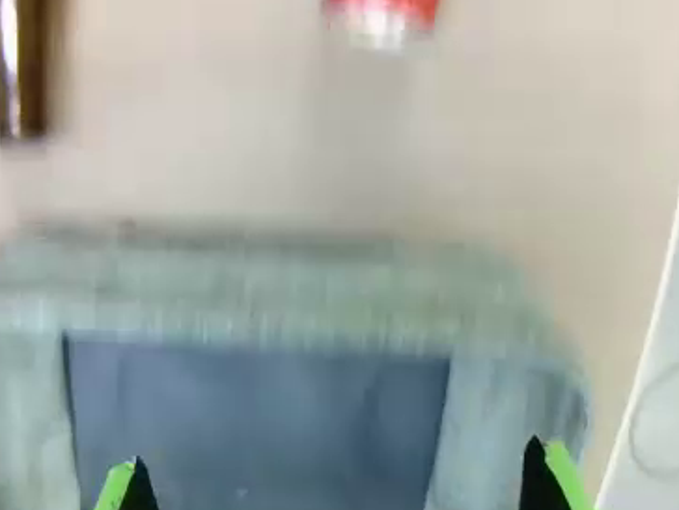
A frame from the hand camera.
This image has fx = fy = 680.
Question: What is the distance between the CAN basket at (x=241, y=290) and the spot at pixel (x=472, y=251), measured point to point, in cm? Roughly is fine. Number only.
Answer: 13

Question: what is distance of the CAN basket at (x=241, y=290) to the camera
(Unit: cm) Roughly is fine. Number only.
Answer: 27

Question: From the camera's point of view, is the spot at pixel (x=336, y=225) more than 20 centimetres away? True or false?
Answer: true

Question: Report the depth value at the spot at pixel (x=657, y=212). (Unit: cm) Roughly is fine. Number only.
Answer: 34

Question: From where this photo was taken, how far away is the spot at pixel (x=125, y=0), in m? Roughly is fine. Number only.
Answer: 0.31

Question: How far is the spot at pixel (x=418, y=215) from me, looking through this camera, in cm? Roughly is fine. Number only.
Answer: 34

